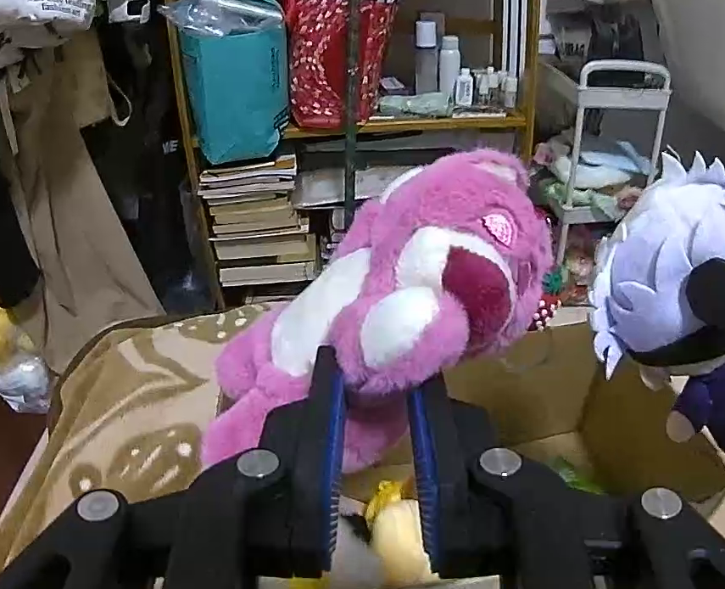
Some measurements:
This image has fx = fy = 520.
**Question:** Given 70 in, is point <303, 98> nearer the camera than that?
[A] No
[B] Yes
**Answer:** [B] Yes

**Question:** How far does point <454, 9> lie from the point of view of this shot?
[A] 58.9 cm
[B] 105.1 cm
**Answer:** [B] 105.1 cm

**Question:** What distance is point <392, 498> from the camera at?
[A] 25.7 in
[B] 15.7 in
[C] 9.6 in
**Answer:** [C] 9.6 in

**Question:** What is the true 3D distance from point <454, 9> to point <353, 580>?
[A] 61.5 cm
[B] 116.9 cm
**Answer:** [B] 116.9 cm

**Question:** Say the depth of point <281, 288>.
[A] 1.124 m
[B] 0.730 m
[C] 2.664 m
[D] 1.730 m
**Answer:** [A] 1.124 m

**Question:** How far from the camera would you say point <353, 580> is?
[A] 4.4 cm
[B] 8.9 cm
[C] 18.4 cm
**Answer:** [C] 18.4 cm

